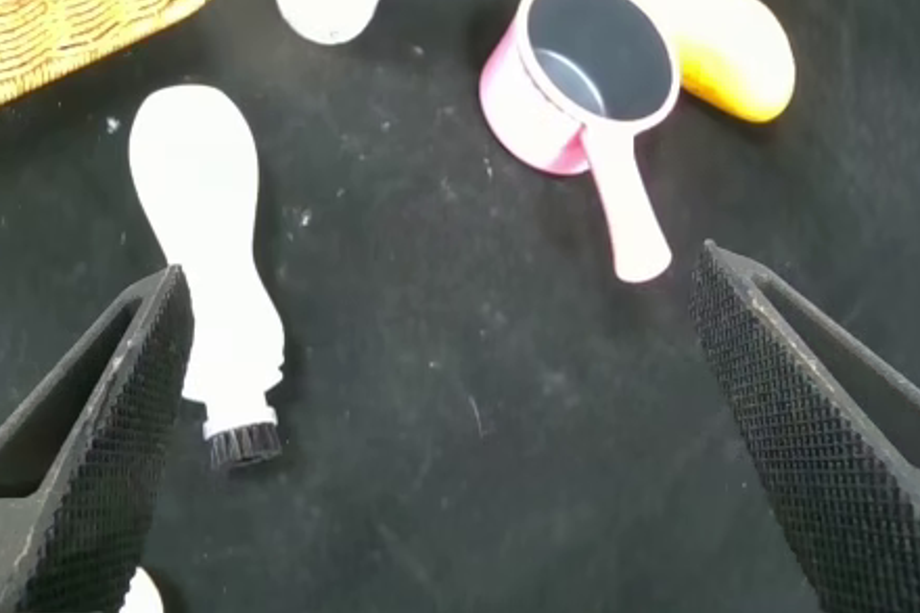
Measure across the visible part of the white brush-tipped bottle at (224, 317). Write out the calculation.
Physical size ≈ 14.6 cm
Edge pixels: (179, 87), (253, 461)
Size in the image = √((253 − 179)² + (461 − 87)²) = 381 px
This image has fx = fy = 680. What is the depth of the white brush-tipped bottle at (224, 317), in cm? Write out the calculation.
Depth = focal length × physical size / size in the image = 680 × 14.6 / 381 = 26.1 cm
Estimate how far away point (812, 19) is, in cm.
46.4
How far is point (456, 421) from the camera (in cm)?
29.0
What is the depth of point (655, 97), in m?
0.324
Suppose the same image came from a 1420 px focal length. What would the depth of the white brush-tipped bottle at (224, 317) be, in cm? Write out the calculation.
Depth = focal length × physical size / size in the image = 1420 × 14.6 / 381 = 54.4 cm
